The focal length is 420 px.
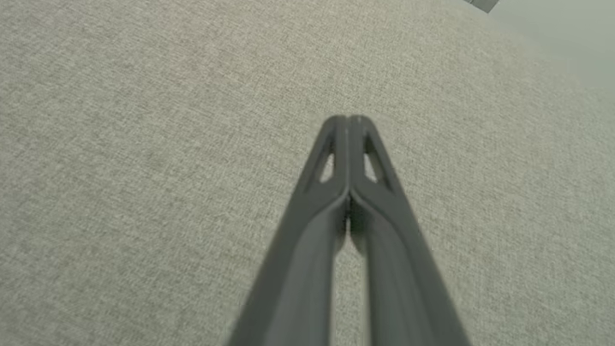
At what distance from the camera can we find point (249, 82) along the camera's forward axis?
0.707 feet

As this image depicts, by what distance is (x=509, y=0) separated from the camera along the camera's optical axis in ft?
2.172

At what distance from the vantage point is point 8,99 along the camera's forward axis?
0.564 feet

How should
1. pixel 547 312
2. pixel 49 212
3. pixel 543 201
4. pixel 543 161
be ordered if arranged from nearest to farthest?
pixel 49 212
pixel 547 312
pixel 543 201
pixel 543 161

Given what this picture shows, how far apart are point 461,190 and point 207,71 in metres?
0.148

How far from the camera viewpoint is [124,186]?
170 mm

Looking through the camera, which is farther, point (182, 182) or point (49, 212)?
point (182, 182)

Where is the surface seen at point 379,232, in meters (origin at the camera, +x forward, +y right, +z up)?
(0.071, 0.012, -0.010)

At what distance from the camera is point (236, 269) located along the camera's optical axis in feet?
0.555

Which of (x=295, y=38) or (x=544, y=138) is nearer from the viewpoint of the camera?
(x=295, y=38)

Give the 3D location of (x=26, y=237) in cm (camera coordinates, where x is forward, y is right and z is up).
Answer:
(15.2, -9.5, -2.2)

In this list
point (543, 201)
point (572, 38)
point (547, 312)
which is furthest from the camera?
point (572, 38)

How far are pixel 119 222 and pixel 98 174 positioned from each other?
2.2 cm

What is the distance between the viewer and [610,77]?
0.701 metres

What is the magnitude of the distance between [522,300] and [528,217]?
5.1 centimetres

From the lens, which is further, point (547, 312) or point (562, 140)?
point (562, 140)

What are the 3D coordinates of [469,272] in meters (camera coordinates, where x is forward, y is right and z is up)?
(0.202, 0.077, -0.047)

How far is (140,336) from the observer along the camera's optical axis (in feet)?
0.493

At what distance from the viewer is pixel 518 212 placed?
0.233 meters

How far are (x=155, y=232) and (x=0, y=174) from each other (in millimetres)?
59

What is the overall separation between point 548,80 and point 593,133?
5.9 centimetres

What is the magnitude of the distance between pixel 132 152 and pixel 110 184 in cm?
1.6

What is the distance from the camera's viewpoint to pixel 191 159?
0.603 feet
